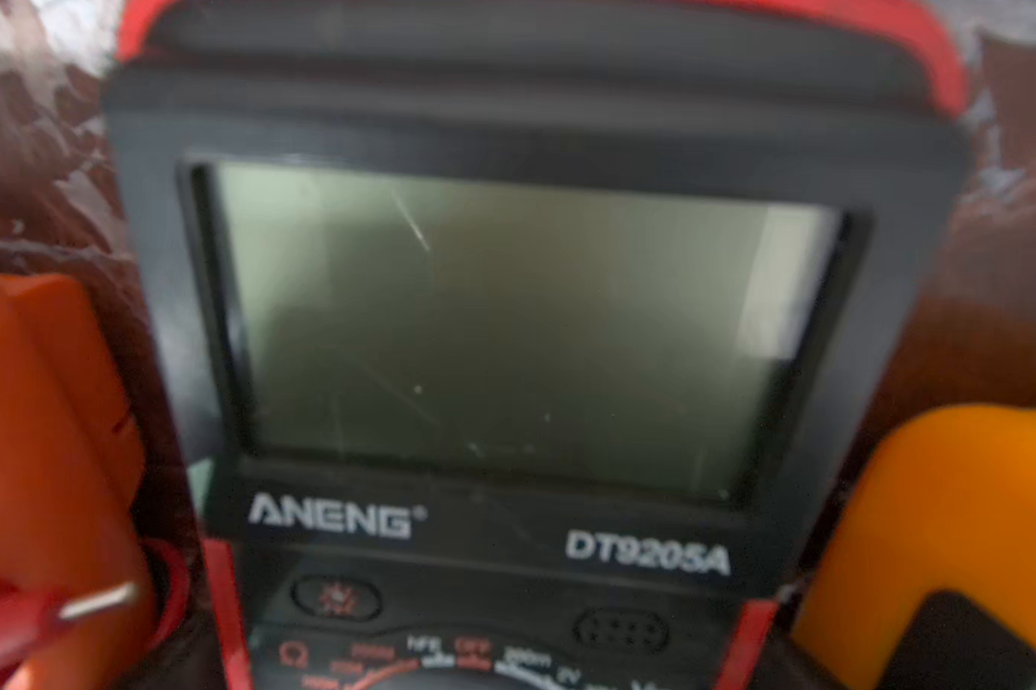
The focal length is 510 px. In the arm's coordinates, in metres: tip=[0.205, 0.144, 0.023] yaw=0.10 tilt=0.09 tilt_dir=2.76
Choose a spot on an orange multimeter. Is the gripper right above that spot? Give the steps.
Orange multimeter: pixel (1008, 610)
Spot straight below the gripper: (473, 632)
Error right in the image ~ 0.065 m
Error up in the image ~ 0.034 m
Image right, in the arm's axes = (cos(yaw), sin(yaw)) = (cos(0.10), sin(0.10)) = (0.995, 0.100)
Image up, in the arm's axes = (-sin(yaw), cos(yaw)) = (-0.100, 0.995)
Move = error right * image right + error up * image up = 0.065 * (0.995, 0.100) + 0.034 * (-0.100, 0.995) = (0.061, 0.040) m
Target = tip + move = (0.205, 0.144) + (0.061, 0.040) = (0.266, 0.184) m
Distance to move = sqrt(0.061**2 + 0.040**2) = 0.073 m
Lined up (within 0.02 m)? 0.073 >= 0.02, so no
